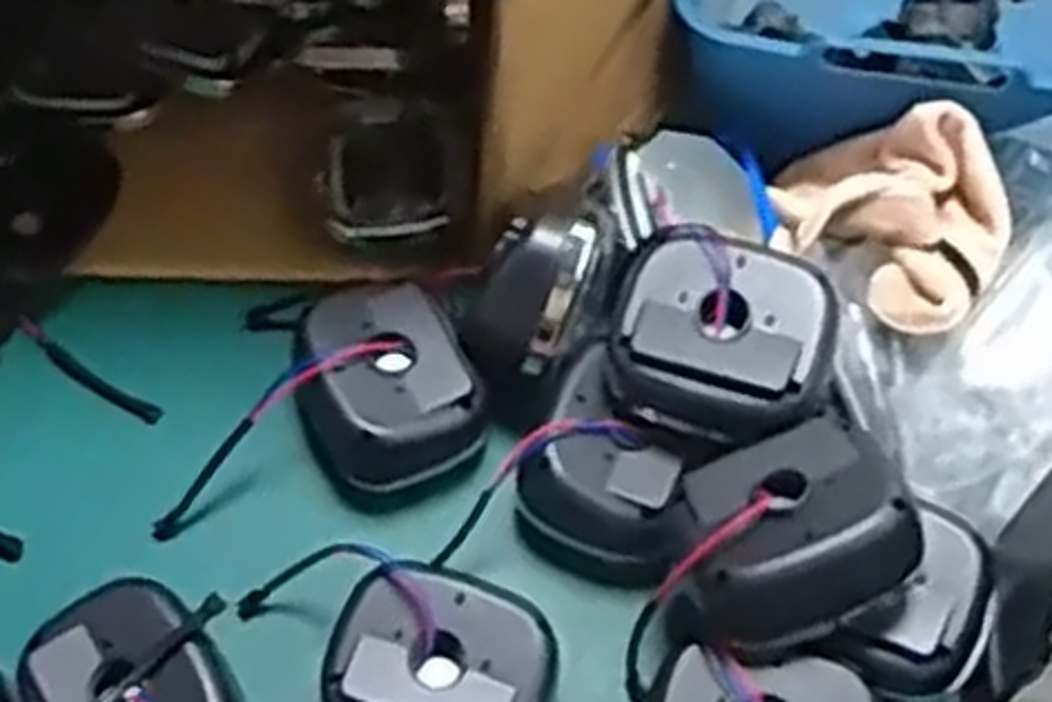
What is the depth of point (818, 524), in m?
0.670
